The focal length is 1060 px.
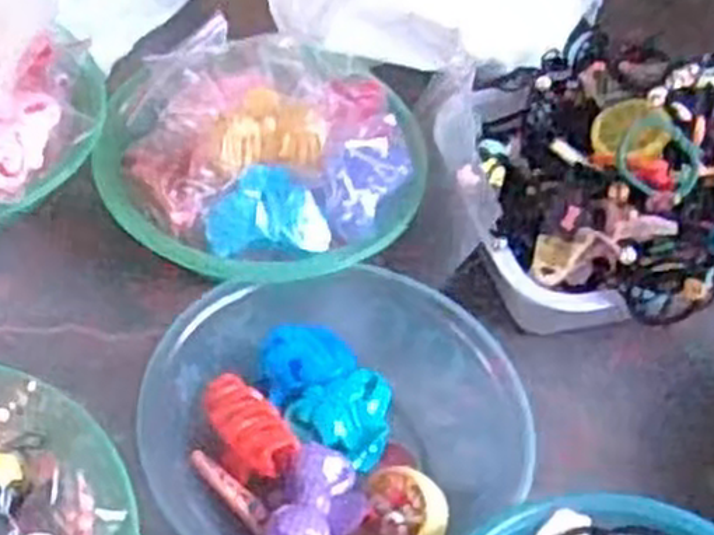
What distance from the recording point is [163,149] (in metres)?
0.764

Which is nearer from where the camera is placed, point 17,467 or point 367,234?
point 17,467

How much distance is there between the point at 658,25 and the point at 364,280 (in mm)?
631

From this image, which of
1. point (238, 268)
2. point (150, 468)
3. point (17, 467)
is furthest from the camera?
point (238, 268)

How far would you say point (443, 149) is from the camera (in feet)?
2.663

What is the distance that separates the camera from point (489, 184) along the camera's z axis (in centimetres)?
76.3

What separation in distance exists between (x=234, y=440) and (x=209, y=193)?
17.8 centimetres

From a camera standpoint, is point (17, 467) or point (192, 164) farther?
point (192, 164)

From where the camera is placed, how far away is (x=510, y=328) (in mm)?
805

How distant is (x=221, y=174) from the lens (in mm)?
732

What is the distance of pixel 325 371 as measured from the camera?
70.2cm

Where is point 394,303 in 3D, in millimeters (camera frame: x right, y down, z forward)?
(26, 26, 760)

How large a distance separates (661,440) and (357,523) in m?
0.245

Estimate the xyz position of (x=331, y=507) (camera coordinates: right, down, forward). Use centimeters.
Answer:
(-1.6, 15.2, 66.5)

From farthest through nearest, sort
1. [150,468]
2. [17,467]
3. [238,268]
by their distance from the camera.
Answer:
[238,268] → [150,468] → [17,467]

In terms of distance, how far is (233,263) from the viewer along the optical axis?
0.721 meters

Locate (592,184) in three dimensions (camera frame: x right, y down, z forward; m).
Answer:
(0.159, -0.055, 0.749)

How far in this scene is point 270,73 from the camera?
817 mm

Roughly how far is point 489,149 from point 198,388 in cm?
27.4

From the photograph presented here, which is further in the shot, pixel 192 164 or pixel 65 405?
pixel 192 164

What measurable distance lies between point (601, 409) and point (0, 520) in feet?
1.421

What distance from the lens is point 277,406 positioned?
69.9 cm

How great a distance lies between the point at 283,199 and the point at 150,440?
0.636 ft
